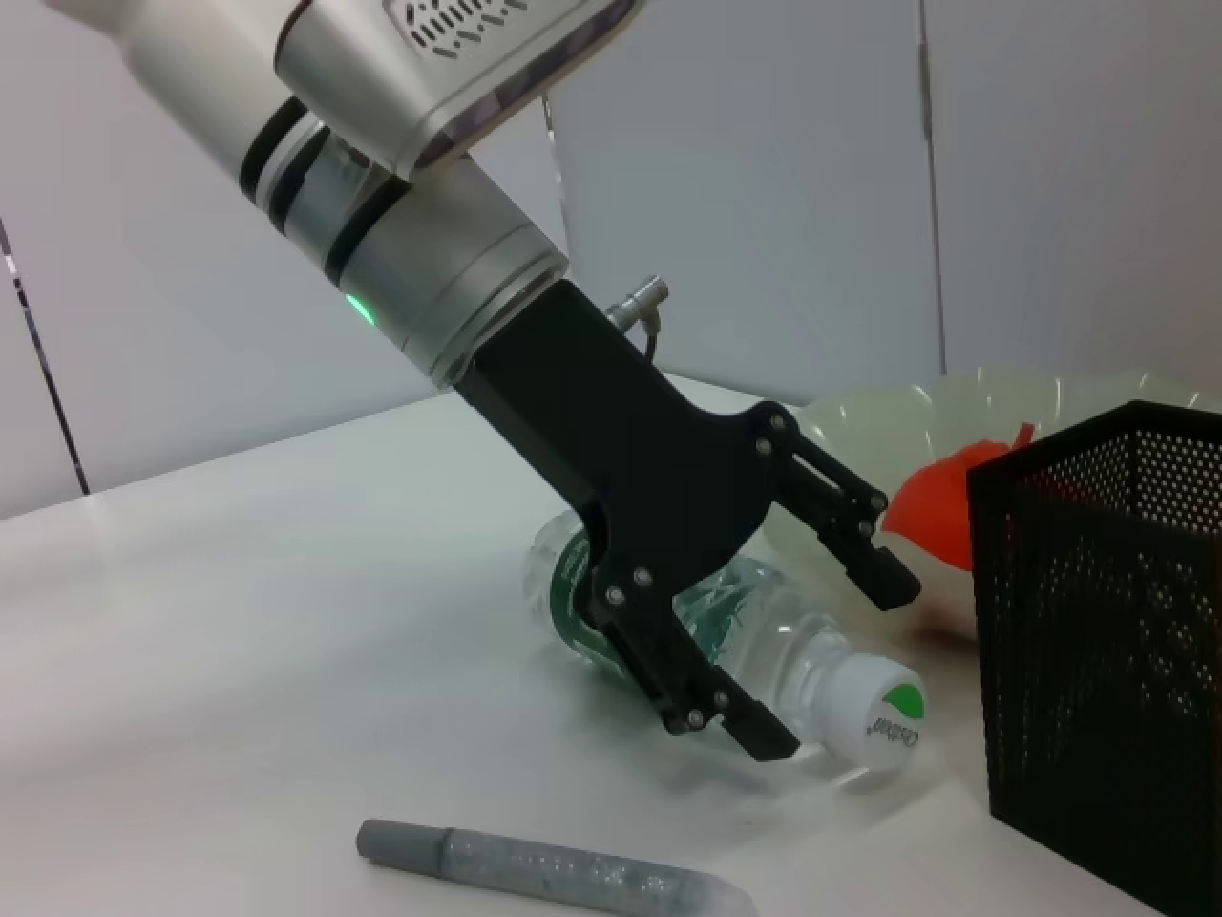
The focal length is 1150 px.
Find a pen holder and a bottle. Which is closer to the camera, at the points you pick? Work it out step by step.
Pen holder: pixel (1096, 524), depth ≈ 27.7 cm
Bottle: pixel (850, 702), depth ≈ 34.1 cm
Compare the depths: 27.7 < 34.1
Answer: pen holder
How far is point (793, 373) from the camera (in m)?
0.759
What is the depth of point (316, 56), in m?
0.277
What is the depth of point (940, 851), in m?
0.332
